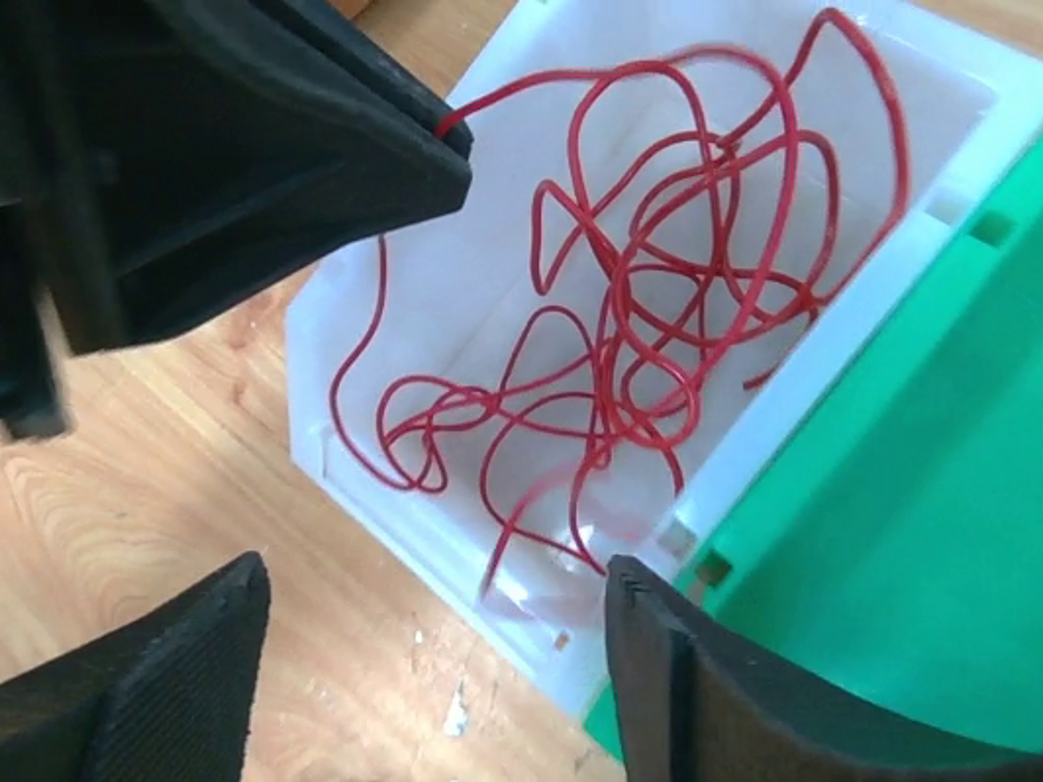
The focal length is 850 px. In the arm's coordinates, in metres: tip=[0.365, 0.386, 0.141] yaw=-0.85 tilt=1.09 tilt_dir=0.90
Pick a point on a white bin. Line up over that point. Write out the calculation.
White bin: at (979, 93)
Spot straight below the gripper: (548, 596)
Error right in the image ≈ 0.104 m
Error up in the image ≈ 0.100 m
Image right, in the arm's axes = (cos(yaw), sin(yaw)) = (cos(-0.85), sin(-0.85)) = (0.660, -0.751)
Image up, in the arm's axes = (-sin(yaw), cos(yaw)) = (0.751, 0.660)
Move = error right * image right + error up * image up = 0.104 * (0.660, -0.751) + 0.100 * (0.751, 0.660) = (0.144, -0.012) m
New position = tip + move = (0.365, 0.386) + (0.144, -0.012) = (0.509, 0.374) m
Distance to move = sqrt(0.144^2 + (-0.012)^2) = 0.144 m
Lined up to begin with (within 0.02 m)? 0.144 >= 0.02, so no
